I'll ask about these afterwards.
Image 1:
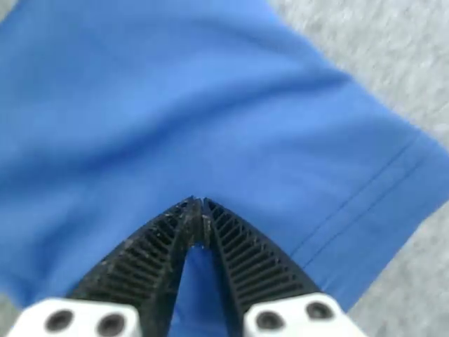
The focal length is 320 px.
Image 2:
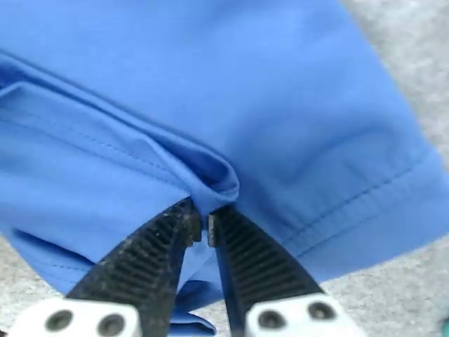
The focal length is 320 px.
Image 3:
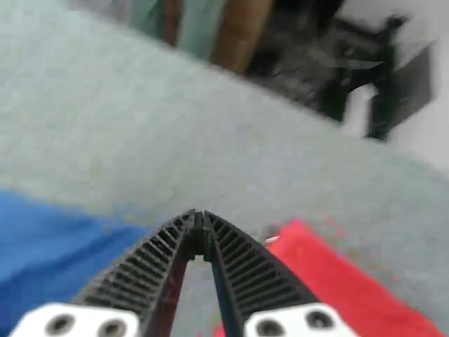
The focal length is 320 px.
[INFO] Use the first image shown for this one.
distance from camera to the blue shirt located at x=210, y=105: 0.138 metres.
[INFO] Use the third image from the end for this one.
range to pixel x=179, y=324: 0.151 metres.
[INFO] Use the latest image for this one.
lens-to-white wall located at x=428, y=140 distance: 0.869 metres.
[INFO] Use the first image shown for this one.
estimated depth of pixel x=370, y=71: 0.146 metres.
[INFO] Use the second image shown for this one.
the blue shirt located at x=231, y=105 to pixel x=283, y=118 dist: 0.018 metres.
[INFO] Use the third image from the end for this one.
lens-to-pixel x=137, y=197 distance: 0.142 metres.
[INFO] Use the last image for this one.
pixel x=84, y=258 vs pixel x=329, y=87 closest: Pixel x=84, y=258.
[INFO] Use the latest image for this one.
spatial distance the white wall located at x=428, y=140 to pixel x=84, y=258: 0.907 metres.
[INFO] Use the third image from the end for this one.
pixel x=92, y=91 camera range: 0.133 metres.
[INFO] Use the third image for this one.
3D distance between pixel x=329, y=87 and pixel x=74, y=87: 1.182 metres.
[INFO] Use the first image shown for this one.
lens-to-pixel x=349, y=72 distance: 0.145 metres.
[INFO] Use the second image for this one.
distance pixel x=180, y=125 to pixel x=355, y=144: 0.061 metres.
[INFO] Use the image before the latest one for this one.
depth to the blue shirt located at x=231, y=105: 0.106 metres.
